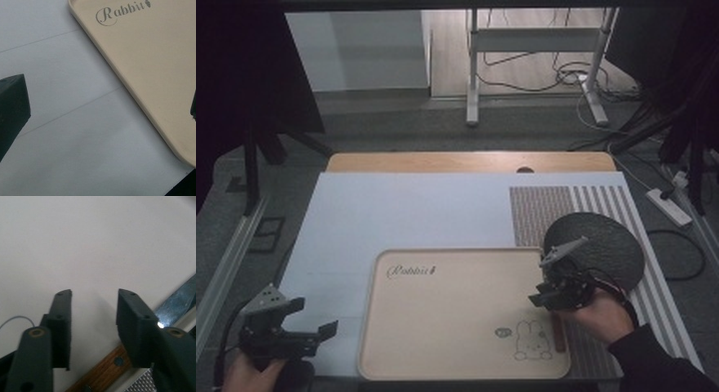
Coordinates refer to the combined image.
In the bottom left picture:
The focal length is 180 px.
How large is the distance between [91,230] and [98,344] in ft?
0.297

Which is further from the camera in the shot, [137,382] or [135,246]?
[135,246]

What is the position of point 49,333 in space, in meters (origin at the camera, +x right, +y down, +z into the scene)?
(-0.019, 0.015, 0.067)

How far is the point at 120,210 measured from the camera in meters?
0.149

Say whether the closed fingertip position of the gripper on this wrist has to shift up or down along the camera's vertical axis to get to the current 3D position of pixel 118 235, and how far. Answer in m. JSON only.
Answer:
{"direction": "up", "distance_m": 0.053}

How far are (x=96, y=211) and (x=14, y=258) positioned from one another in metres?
0.079

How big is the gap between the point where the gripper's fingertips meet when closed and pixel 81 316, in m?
0.023

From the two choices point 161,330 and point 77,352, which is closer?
point 161,330

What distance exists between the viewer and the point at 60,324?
0.237 ft

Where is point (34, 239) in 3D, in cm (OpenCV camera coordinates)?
(-5.4, -4.6, 14.5)

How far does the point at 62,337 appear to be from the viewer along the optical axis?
7.3 cm

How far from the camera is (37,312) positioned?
13.2 cm

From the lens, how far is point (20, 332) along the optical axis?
0.424 feet

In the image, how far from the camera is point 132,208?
0.489 feet

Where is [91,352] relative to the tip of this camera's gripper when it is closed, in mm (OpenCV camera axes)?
(-1, 35, 14)

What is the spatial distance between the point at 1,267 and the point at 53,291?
0.164 feet

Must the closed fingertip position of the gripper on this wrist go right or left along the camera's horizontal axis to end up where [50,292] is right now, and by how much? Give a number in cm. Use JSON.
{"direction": "left", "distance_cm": 3.3}

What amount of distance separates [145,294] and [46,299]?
0.244 ft

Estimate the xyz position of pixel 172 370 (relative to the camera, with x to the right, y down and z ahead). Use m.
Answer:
(0.023, 0.024, 0.058)

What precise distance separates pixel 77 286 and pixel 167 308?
6.6cm

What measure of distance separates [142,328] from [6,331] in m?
0.105

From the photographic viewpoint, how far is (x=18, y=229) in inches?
5.80

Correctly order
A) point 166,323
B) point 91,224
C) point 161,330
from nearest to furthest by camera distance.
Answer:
point 161,330
point 166,323
point 91,224

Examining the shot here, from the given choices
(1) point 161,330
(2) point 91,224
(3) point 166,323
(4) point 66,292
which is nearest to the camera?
(1) point 161,330

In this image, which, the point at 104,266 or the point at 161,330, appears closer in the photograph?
the point at 161,330

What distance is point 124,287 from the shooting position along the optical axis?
136 mm

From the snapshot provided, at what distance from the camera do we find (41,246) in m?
0.144
